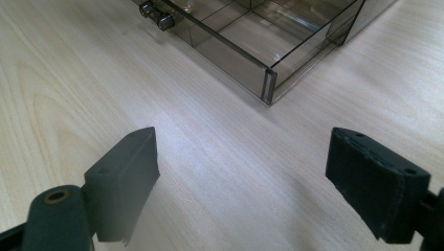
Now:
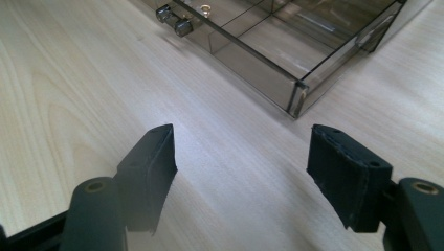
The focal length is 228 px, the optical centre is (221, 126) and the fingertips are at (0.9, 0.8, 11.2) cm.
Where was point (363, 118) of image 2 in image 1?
[331, 105]
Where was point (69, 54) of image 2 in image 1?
[54, 47]
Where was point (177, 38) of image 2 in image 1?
[159, 31]
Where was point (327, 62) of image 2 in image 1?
[297, 52]
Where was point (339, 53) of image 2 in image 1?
[309, 45]
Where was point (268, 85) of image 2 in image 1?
[244, 74]
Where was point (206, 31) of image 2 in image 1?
[187, 25]
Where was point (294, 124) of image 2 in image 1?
[268, 111]
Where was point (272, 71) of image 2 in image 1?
[247, 61]
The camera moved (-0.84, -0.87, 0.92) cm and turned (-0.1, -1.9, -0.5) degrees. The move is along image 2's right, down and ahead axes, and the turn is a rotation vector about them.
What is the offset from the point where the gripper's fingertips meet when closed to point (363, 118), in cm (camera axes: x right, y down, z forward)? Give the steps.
In image 1: (331, 105)
Lens distortion: small
Without the rotation = (331, 105) rotated by (0.1, 1.9, 0.5) degrees = (341, 105)
Parallax in x = 341 - 363 = -22 px
Pixels from centre = 341 - 221 = 120 px
Depth = (focal length * move right - pixels from centre * move ahead) / parallax = (228 * (-0.84) - 120 * 0.92) / (-22) = (-191.52 - 110.4) / (-22) = -301.92 / (-22) = 13.7 cm
Right of the camera ≈ 8.7 cm
Down from the camera ≈ -0.4 cm
From the fingertips = (right, down, depth) - fingertips = (8.7, -0.4, 13.7) - (0.9, 0.8, 11.2) = (7.8, -1.2, 2.5) cm
Would closing now pinch that exact spot? no
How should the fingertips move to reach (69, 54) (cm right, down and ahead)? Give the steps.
In image 1: (54, 47)
Lens distortion: small
Without the rotation = (54, 47) rotated by (0.1, 1.9, 0.5) degrees = (66, 47)
Parallax in y = 47 - 54 = -7 px, too small to triangulate
Estimated depth ≈ 17.3 cm
Right of the camera = (x - centre x) * depth / focal length = (69 - 221) * 17.3 / 228 = -11.5 cm
Down from the camera = (y - centre y) * depth / focal length = (54 - 126) * 17.3 / 228 = -5.5 cm
From the fingertips = (right, down, depth) - fingertips = (-11.5, -5.5, 17.3) - (0.9, 0.8, 11.2) = (-12.4, -6.3, 6.1) cm
Would closing now pinch that exact spot? no
